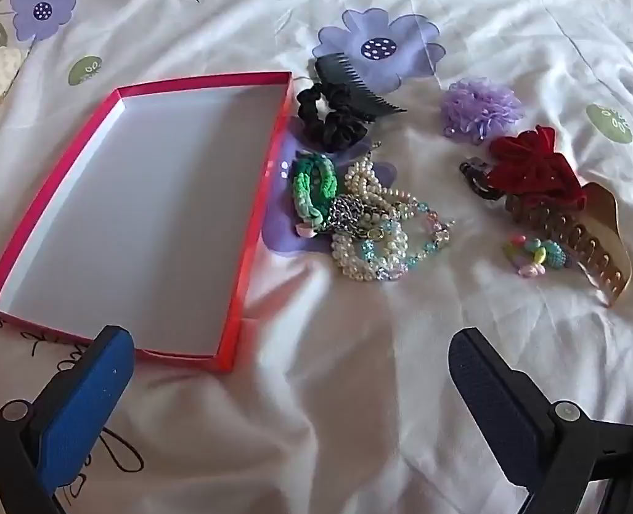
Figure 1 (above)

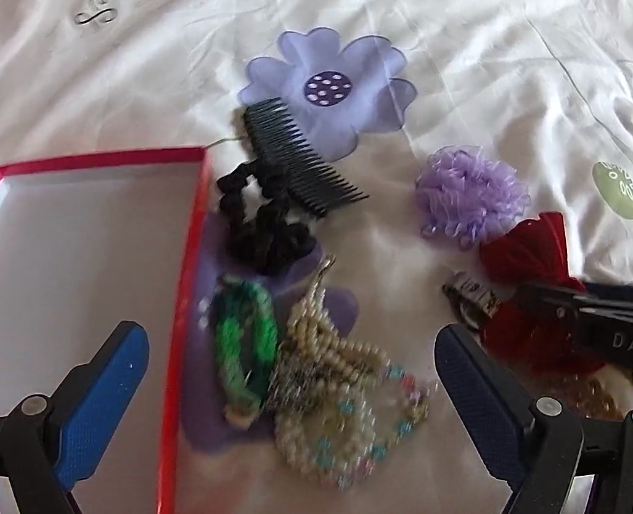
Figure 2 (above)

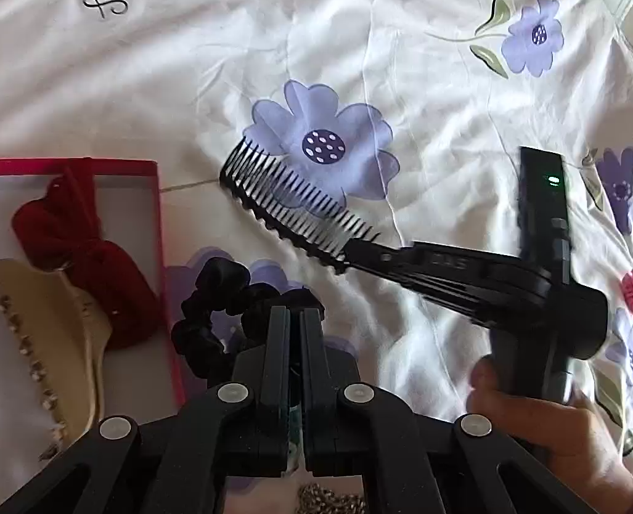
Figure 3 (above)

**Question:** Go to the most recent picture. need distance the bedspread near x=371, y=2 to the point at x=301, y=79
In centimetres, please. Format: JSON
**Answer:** {"estimate_cm": 15.7}

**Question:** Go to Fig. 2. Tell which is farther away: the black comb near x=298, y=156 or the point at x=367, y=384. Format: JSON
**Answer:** {"estimate": "black comb near x=298, y=156"}

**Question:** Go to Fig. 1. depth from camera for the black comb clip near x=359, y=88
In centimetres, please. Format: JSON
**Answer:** {"estimate_cm": 38.8}

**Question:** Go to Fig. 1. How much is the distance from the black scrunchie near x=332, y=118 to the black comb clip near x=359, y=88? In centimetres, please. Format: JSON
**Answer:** {"estimate_cm": 7.5}

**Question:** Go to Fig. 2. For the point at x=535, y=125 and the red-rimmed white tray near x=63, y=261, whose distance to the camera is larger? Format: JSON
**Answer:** {"estimate": "point at x=535, y=125"}

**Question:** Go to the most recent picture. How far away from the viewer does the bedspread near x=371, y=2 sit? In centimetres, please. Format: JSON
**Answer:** {"estimate_cm": 39.7}

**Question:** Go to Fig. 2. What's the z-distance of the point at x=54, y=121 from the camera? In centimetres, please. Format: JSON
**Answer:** {"estimate_cm": 27.9}

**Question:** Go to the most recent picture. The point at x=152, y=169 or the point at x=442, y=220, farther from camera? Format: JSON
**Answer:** {"estimate": "point at x=442, y=220"}

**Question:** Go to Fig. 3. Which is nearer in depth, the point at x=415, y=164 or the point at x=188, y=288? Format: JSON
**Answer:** {"estimate": "point at x=188, y=288"}

